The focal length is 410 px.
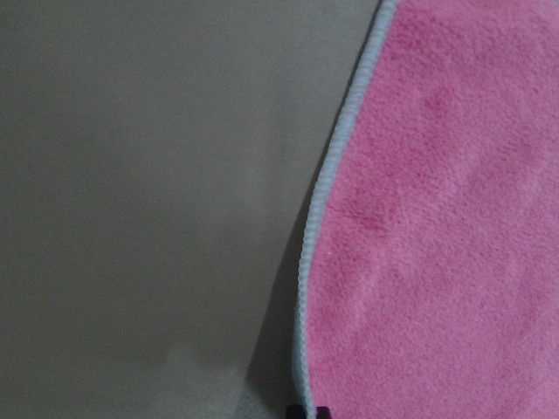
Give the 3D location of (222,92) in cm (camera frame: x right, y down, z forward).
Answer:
(-2.1, -4.3, 14.8)

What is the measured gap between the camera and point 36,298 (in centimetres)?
13.7

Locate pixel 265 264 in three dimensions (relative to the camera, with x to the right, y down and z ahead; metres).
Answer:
(-0.005, 0.021, 0.161)

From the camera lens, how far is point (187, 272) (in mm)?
152

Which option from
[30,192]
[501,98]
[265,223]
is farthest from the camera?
[501,98]

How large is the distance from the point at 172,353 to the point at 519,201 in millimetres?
171

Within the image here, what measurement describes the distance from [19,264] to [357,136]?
13.2 centimetres

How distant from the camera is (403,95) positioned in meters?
0.17

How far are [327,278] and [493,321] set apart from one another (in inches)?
3.68

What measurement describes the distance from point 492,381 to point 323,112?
15.8 centimetres

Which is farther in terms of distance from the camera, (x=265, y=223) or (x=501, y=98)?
(x=501, y=98)

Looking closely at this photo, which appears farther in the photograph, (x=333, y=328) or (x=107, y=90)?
(x=333, y=328)

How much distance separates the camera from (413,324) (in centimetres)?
18.3

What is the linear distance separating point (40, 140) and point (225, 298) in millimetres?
85

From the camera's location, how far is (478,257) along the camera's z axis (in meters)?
0.19

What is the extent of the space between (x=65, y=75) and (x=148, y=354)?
10.2cm

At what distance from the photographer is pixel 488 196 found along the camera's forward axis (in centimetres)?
18.8

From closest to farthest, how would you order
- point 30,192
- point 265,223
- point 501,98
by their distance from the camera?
point 30,192
point 265,223
point 501,98

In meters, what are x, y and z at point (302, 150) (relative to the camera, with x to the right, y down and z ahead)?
(0.009, -0.024, 0.160)

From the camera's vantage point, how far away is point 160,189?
145mm

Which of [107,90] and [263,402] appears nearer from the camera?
[107,90]

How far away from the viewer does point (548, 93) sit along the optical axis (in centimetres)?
19.2

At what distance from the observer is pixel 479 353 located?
0.644ft
